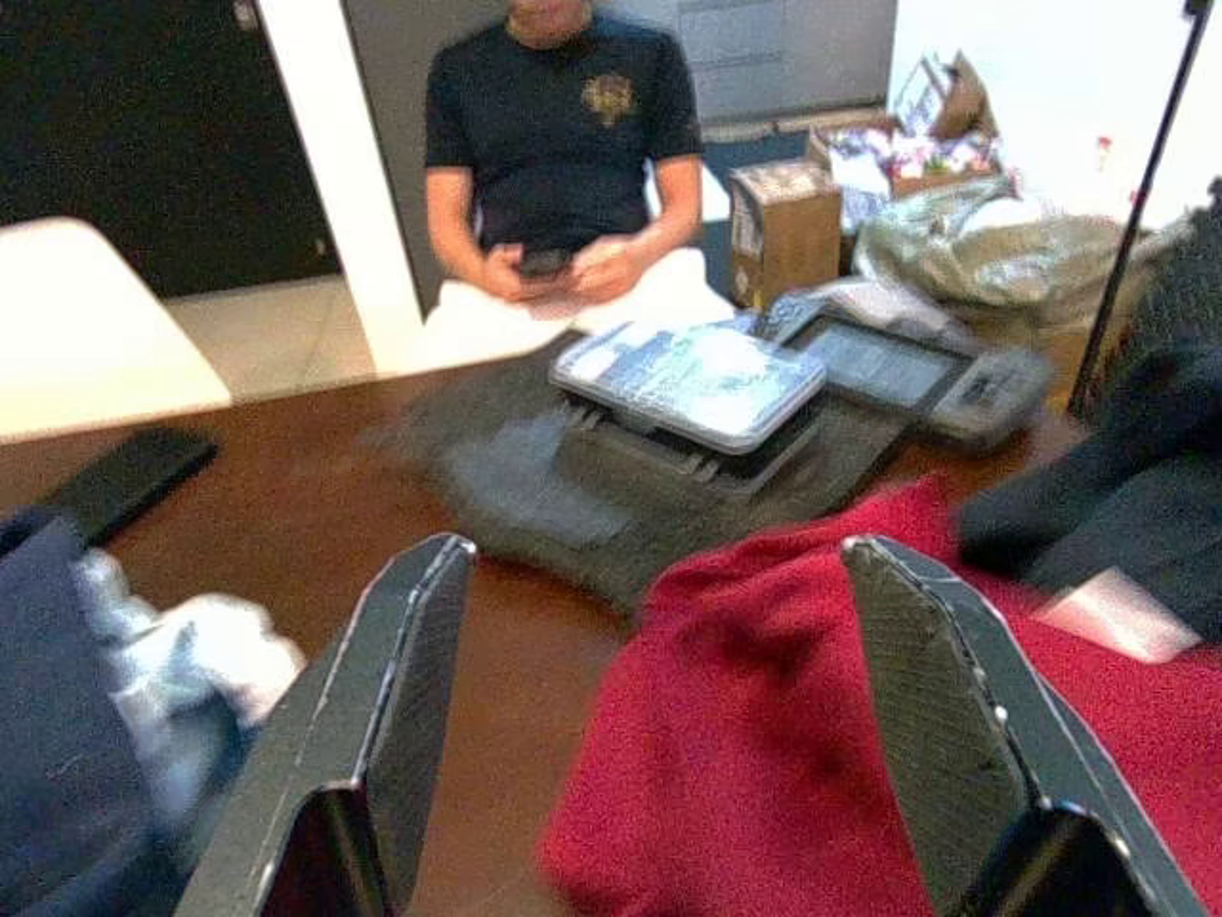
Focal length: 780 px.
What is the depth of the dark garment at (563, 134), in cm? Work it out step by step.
Real size ≈ 42.1 cm
Edge pixels: (428, 145), (695, 124)
Apparent size = sqrt((695 - 428)^2 + (145 - 124)^2) = 268 px
Distance from the camera = focal length * real size / apparent size = 780 * 42.1 / 268 = 122.5 cm
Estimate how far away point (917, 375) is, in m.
0.51
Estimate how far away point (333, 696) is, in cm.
7.5
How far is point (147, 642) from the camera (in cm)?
29.2
